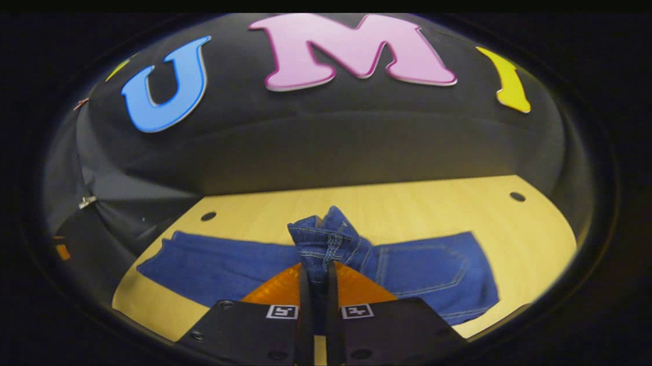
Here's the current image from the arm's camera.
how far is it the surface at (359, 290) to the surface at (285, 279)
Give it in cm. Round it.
Close to 5cm.
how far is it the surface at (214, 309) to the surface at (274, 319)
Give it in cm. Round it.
Close to 3cm.
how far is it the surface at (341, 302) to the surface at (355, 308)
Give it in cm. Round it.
Close to 1cm.
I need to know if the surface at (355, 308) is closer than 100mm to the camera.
yes
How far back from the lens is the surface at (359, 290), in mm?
The depth is 88mm.
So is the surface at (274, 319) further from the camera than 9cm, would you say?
no
